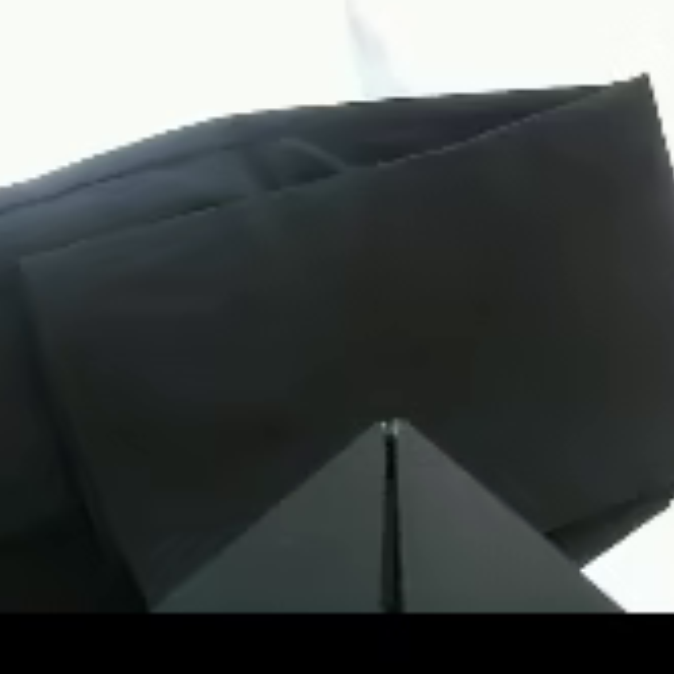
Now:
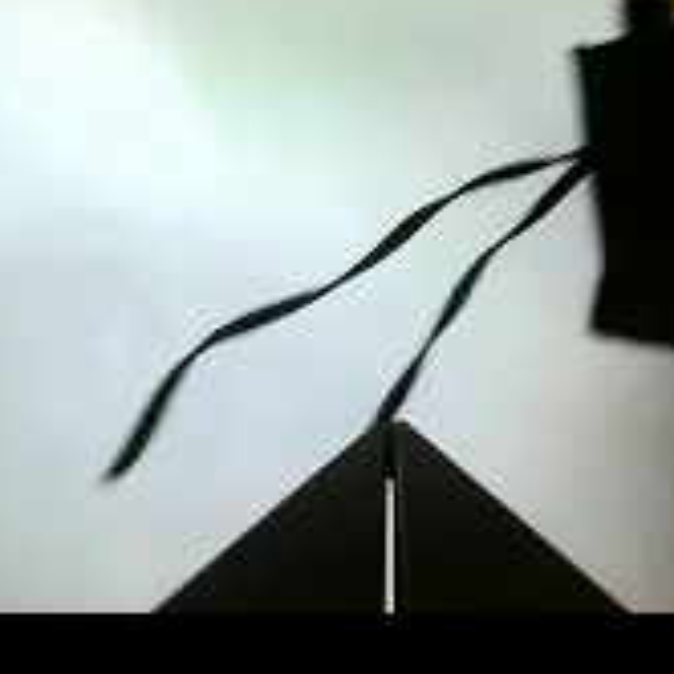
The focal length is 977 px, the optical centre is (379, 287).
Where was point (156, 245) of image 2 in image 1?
out of view
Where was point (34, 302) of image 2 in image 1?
out of view
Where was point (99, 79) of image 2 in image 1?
out of view
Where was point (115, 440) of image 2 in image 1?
out of view
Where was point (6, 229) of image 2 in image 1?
out of view
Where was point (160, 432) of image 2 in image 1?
out of view
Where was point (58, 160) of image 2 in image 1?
out of view
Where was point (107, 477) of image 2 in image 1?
out of view
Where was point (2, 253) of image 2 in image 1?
out of view
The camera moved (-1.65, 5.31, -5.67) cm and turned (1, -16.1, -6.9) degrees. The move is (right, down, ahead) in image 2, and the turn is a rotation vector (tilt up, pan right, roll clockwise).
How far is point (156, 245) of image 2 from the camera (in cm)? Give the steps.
In image 1: out of view, so can't triangulate
Depth by eye ≈ 41.5 cm
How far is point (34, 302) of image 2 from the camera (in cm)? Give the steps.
In image 1: out of view, so can't triangulate
Depth by eye ≈ 40.8 cm
